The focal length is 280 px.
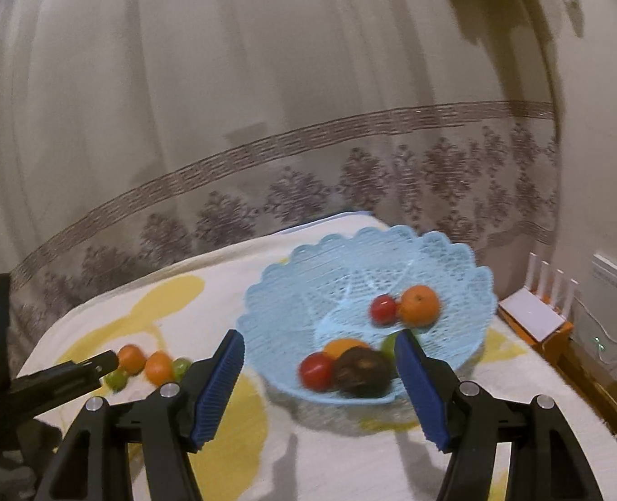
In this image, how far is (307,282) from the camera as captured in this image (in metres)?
0.300

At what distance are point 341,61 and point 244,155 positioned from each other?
0.919 ft

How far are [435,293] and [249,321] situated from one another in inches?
6.41

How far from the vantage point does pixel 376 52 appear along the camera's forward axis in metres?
0.401

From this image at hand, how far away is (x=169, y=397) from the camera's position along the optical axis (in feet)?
0.223

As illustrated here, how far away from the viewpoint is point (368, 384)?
150mm

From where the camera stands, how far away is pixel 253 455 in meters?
0.162

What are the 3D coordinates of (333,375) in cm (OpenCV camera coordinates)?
(1.6, 8.0, 16.4)

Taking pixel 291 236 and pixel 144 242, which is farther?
pixel 144 242

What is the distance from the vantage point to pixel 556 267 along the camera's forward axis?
25.59 inches

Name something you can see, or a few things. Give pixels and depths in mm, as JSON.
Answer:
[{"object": "dark fruit", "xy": [361, 369], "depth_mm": 158}, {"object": "white router", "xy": [533, 313], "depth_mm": 666}, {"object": "basket", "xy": [320, 275], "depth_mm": 307}]

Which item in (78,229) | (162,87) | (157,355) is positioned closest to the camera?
(157,355)

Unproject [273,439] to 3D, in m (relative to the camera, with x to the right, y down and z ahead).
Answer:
(-0.028, 0.140, 0.172)

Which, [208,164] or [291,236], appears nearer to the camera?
[291,236]

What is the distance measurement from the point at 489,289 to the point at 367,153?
455mm

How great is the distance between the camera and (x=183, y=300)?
1.322 ft

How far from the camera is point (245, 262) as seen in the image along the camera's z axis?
0.453m

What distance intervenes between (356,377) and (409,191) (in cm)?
42.5
